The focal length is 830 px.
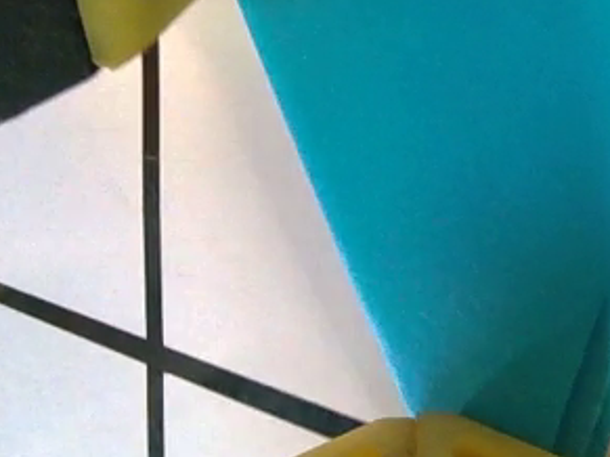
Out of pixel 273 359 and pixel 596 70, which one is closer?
pixel 596 70

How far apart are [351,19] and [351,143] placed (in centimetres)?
1.4

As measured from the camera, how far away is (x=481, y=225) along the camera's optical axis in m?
0.087

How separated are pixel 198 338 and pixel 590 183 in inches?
2.57

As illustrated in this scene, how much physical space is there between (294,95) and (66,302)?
0.065 meters

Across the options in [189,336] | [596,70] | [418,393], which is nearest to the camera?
[596,70]

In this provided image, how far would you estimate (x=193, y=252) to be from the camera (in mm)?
121

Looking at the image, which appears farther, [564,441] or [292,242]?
[292,242]

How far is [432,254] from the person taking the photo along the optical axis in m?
0.092

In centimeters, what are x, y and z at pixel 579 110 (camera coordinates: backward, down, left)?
(-7.7, -1.1, -2.6)

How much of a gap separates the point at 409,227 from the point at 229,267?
32mm

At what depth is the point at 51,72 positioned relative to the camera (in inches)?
3.06

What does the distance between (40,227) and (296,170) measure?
0.061 metres

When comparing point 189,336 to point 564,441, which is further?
point 189,336

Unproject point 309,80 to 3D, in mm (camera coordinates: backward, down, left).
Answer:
(-100, -18, -1)

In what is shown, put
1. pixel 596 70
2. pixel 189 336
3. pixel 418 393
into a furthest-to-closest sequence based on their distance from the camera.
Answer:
1. pixel 189 336
2. pixel 418 393
3. pixel 596 70

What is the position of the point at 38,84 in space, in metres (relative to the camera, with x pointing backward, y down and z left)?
(-0.078, -0.013, 0.024)

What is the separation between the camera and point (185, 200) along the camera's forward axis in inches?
4.72

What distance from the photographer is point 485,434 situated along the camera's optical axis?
8.5 centimetres

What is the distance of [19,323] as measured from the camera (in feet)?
0.514

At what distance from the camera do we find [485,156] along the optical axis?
85 millimetres

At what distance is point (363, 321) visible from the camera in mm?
101
